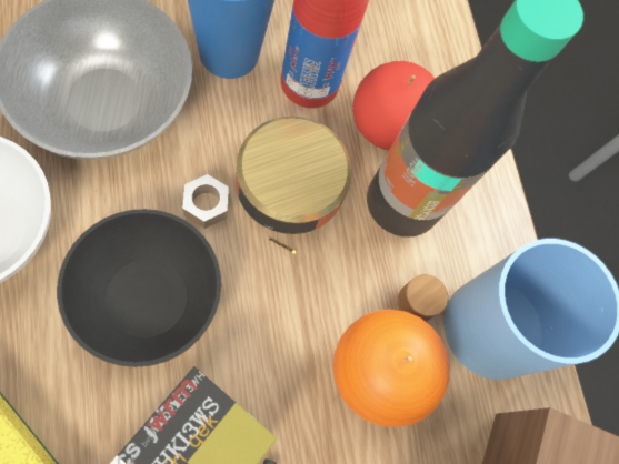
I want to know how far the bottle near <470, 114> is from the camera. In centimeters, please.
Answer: 33.6
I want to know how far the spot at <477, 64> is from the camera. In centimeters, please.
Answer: 32.0
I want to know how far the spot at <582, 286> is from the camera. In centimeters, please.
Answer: 41.7
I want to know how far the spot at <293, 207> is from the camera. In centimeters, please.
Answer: 44.6
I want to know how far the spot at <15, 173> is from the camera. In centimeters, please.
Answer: 44.4
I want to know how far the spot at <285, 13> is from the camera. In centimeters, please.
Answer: 53.9
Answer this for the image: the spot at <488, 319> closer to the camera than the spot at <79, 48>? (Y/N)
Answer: Y.
